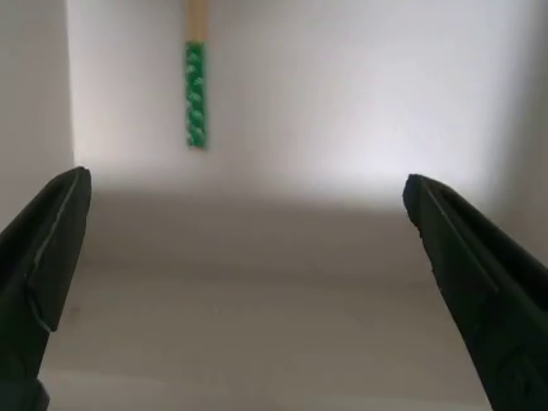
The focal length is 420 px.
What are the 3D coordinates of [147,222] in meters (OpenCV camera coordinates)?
(-0.092, 0.012, 0.291)

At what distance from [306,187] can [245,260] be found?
0.232 ft

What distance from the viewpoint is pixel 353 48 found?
25.6cm

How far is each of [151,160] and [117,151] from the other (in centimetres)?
2.4

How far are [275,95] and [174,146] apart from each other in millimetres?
75

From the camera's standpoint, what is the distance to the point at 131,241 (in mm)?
295

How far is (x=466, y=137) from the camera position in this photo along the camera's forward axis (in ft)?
0.91

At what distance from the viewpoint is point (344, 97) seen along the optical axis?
266 millimetres

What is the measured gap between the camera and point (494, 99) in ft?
0.88

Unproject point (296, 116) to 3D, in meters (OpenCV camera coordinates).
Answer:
(0.013, -0.058, 0.269)

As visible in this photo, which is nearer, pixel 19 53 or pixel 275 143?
pixel 19 53

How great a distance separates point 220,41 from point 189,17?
0.02 meters

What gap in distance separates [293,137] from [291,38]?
6.1cm

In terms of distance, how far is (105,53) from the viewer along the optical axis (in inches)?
9.69

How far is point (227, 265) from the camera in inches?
12.09

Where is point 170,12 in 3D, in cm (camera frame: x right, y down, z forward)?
(-6.3, -11.8, 24.2)

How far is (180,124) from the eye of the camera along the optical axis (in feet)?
0.88

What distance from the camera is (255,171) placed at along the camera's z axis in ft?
0.92

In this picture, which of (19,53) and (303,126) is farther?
(303,126)
